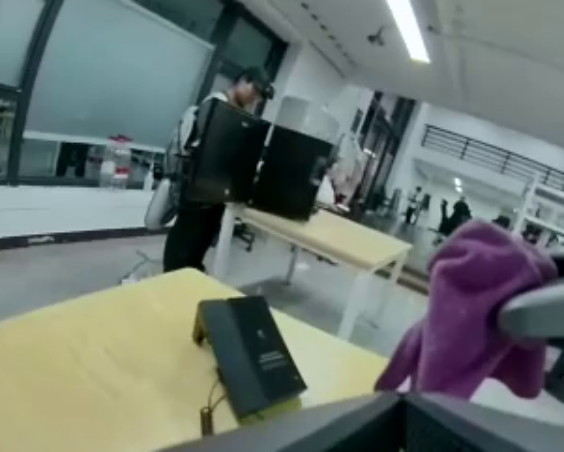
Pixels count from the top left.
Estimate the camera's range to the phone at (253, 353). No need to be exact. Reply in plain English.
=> From the lens, the phone at (253, 353) is about 40 centimeters away.
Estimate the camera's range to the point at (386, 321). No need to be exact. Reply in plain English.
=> From the lens, the point at (386, 321) is about 218 centimeters away.
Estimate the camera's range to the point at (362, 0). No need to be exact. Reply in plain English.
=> From the lens, the point at (362, 0) is about 243 centimeters away.
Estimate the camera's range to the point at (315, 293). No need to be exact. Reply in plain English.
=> From the lens, the point at (315, 293) is about 247 centimeters away.
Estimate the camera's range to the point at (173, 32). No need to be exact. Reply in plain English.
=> From the lens, the point at (173, 32) is about 265 centimeters away.
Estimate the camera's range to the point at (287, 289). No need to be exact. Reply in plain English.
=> From the lens, the point at (287, 289) is about 242 centimeters away.
